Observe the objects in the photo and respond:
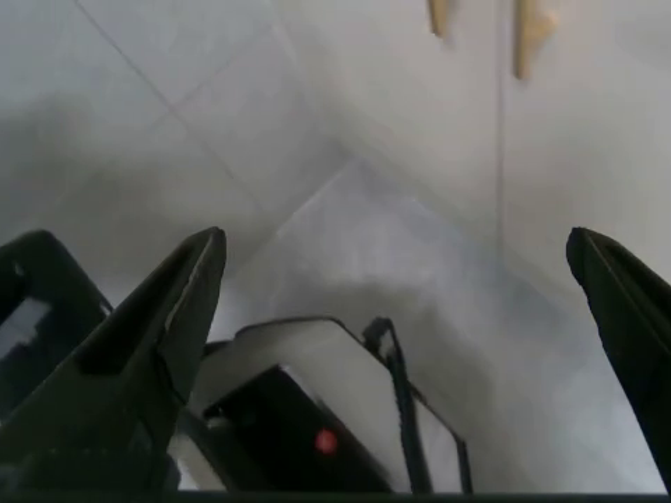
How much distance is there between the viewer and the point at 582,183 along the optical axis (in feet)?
1.433

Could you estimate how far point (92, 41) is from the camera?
594 millimetres

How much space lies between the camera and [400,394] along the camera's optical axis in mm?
726

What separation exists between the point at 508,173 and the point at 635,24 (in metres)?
0.274

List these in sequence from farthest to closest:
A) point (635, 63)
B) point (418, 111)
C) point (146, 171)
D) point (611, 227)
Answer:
point (146, 171) → point (418, 111) → point (611, 227) → point (635, 63)

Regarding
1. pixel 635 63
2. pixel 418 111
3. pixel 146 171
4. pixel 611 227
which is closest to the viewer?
pixel 635 63

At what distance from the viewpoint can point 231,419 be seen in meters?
0.753

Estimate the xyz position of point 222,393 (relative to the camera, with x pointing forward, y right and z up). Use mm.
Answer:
(761, -182, -231)

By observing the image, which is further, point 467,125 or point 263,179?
point 263,179

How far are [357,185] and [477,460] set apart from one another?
23.83 inches

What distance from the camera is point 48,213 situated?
0.711 meters

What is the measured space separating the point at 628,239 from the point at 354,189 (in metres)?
0.655

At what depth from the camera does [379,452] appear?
71.1cm

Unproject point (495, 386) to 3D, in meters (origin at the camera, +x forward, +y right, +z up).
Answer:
(0.774, 0.276, -0.233)

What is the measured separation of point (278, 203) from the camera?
101.3 centimetres

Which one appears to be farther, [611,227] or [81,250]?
[81,250]

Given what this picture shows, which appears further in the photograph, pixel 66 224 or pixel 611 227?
pixel 66 224

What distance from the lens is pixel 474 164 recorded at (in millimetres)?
578

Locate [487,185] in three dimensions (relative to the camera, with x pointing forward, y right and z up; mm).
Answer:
(600, 203, 89)

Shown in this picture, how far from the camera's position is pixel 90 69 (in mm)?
612

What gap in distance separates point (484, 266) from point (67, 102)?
71.8cm

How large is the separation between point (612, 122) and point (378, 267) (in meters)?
0.622

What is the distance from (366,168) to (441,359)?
46.4cm
